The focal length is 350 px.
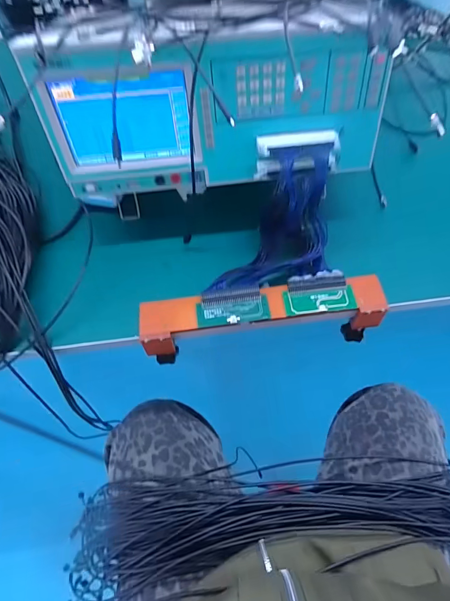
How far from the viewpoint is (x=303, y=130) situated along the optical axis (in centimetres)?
46.5

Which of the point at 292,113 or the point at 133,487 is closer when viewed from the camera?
the point at 292,113

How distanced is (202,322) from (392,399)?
0.35 metres

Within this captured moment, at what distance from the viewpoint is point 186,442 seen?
56.1 cm

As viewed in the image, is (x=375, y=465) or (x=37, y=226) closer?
(x=375, y=465)

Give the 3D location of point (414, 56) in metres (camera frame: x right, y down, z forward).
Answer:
(0.418, -0.534, 0.778)

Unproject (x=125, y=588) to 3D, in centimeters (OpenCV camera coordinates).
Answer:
(-12.6, 36.8, 44.7)

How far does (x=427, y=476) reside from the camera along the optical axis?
48.0 cm

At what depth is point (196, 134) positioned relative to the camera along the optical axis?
0.46 meters

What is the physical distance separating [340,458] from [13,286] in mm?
541

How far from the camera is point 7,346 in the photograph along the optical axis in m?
0.48

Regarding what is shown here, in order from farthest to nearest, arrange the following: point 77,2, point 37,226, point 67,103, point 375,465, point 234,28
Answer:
point 77,2
point 37,226
point 375,465
point 67,103
point 234,28

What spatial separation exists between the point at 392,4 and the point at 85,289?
1.08 meters

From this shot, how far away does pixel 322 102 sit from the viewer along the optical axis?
1.462 ft

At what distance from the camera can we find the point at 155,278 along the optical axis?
1.853 feet

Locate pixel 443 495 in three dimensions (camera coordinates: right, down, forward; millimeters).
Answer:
(299, 266, 456)

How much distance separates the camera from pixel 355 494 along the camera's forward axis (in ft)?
1.45

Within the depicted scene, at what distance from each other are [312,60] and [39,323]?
466 mm

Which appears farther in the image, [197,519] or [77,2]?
[77,2]

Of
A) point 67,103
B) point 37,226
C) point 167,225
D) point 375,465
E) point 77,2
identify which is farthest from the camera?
point 77,2

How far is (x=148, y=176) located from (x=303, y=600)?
48.9cm

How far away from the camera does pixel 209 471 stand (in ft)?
1.76

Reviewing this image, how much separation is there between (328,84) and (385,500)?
0.52 meters
